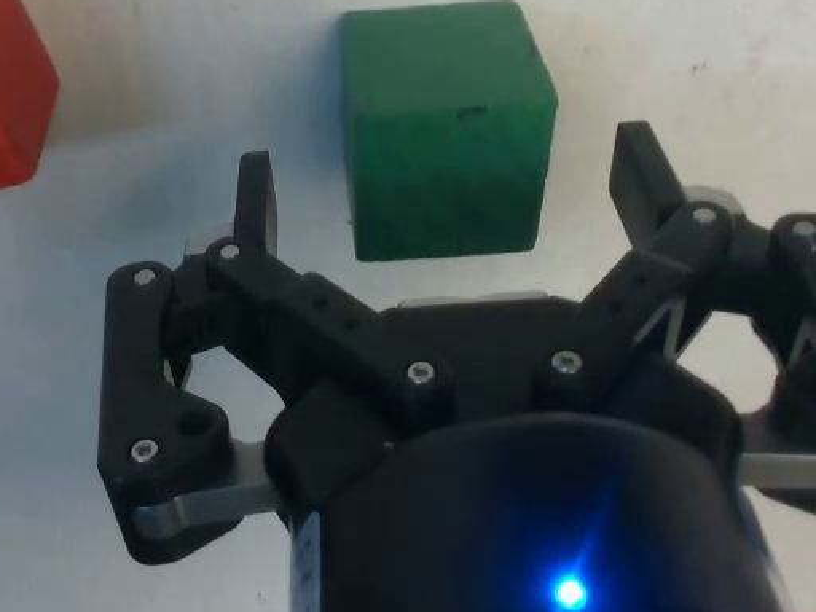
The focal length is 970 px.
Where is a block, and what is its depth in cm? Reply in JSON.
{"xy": [445, 128], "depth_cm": 23.3}
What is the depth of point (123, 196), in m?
0.306
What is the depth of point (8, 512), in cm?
42.3
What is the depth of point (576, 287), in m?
0.341
